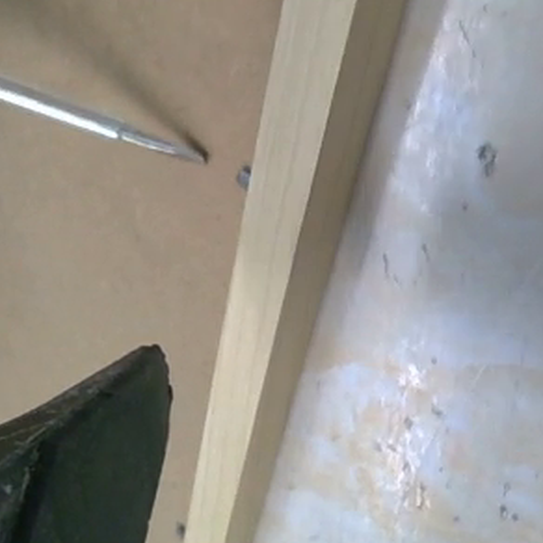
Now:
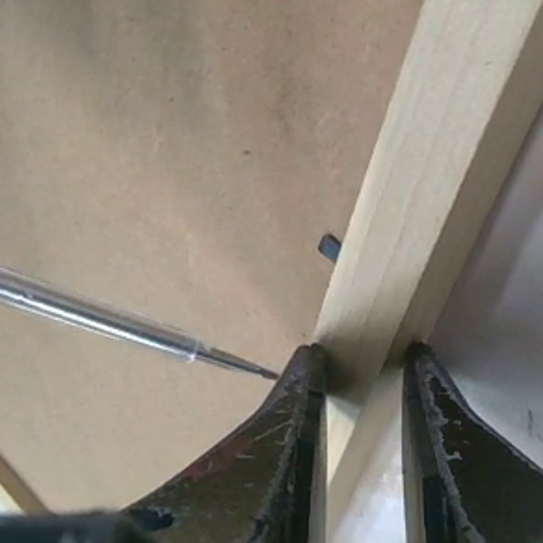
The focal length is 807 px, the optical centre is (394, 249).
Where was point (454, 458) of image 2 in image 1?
on the gripper
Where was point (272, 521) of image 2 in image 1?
on the gripper
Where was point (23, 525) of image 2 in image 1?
on the gripper
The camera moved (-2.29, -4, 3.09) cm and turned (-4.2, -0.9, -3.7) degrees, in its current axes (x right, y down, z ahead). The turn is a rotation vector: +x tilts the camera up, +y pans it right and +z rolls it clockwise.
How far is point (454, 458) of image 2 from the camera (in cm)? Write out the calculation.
In image 1: it moves with the camera, so can't triangulate
Depth by eye ~ 9.1 cm
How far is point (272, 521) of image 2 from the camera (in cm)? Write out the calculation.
In image 1: it moves with the camera, so can't triangulate
Depth by eye ~ 7.3 cm
